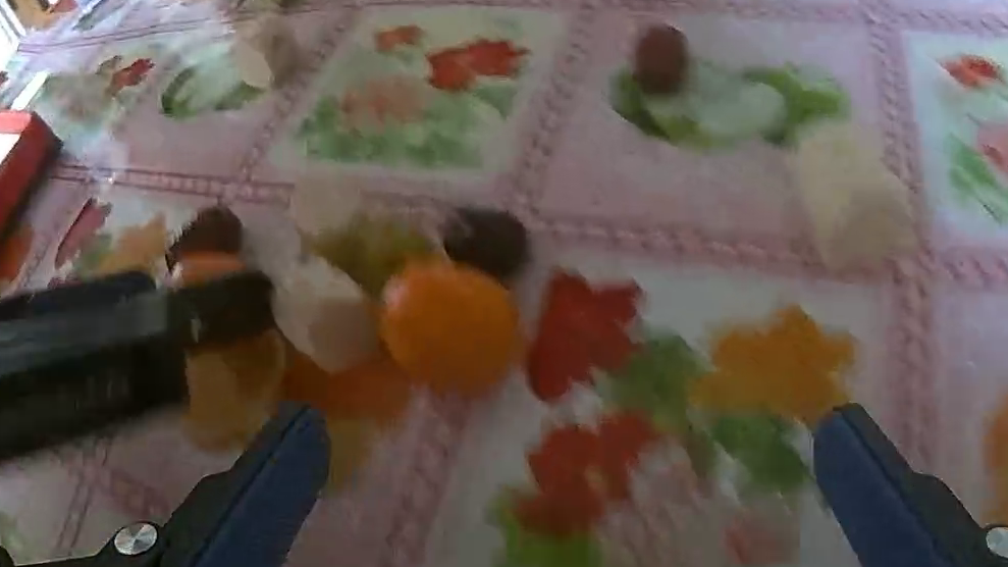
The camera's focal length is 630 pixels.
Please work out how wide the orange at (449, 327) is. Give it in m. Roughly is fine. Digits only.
0.04
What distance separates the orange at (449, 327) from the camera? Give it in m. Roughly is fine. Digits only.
0.15
